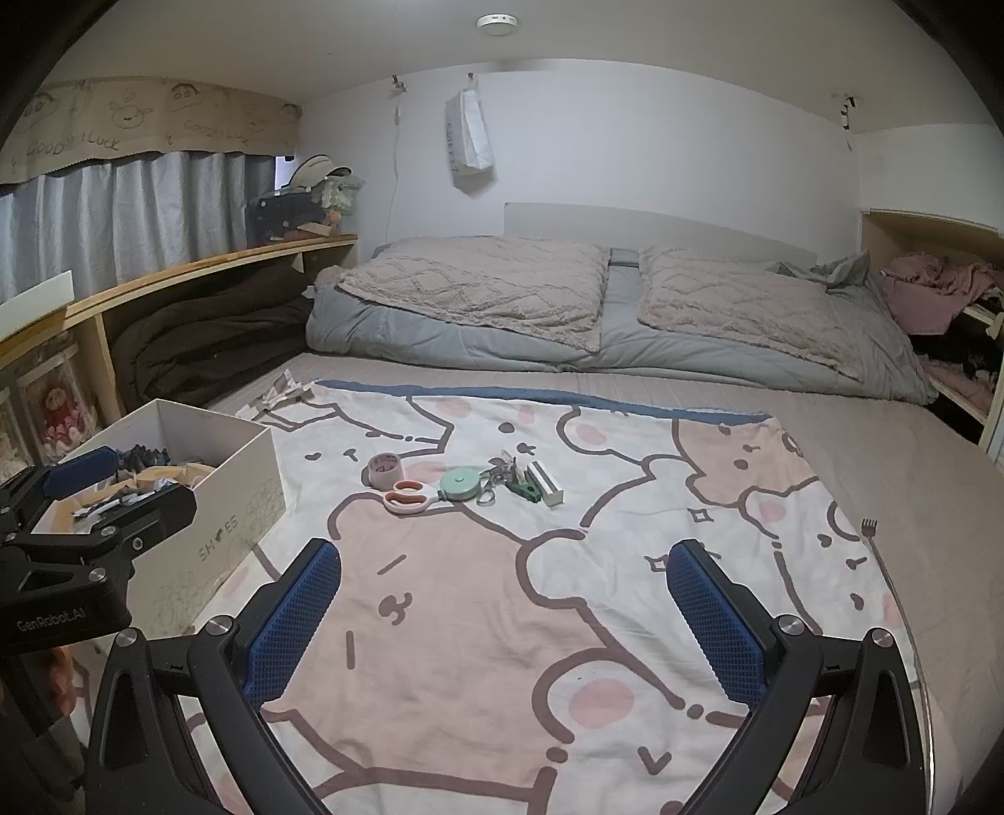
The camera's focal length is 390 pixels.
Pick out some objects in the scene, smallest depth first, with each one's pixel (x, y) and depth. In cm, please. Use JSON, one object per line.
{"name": "cartoon bear blanket", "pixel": [514, 656], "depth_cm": 26.3}
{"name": "white cardboard box", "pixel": [238, 503], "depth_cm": 32.9}
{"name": "scissors", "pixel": [406, 497], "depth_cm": 44.8}
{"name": "green tape measure", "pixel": [457, 484], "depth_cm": 46.0}
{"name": "tape roll", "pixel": [383, 471], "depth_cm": 47.7}
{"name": "bunch of keys", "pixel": [507, 473], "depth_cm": 48.7}
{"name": "brown blanket", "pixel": [194, 352], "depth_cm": 57.1}
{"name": "beige pillow", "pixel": [684, 290], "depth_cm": 86.6}
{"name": "beige pillow", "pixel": [547, 289], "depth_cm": 91.3}
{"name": "white paper bag", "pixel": [470, 151], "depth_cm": 96.1}

